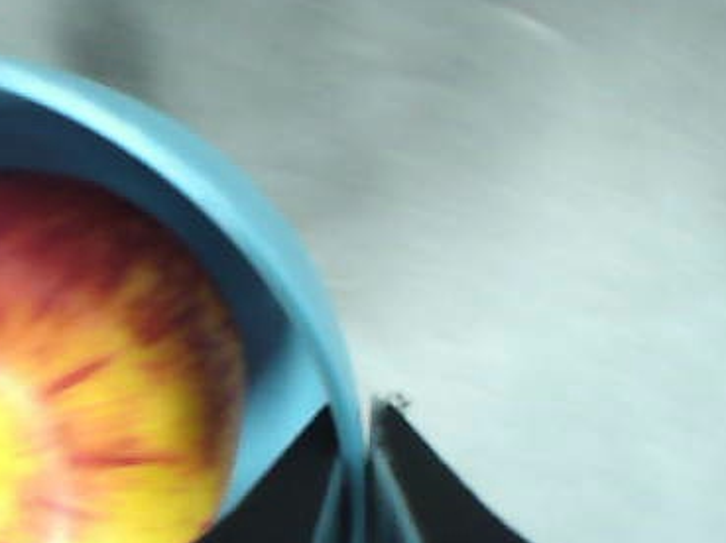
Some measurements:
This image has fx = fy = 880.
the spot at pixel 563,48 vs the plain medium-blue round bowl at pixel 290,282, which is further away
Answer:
spot at pixel 563,48
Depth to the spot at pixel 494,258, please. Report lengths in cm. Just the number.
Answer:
22
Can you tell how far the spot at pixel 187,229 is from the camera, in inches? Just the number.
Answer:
6
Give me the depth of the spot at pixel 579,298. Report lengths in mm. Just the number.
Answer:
223
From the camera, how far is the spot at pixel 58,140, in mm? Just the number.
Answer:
141
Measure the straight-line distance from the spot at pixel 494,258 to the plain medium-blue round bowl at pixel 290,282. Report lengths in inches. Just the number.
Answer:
5
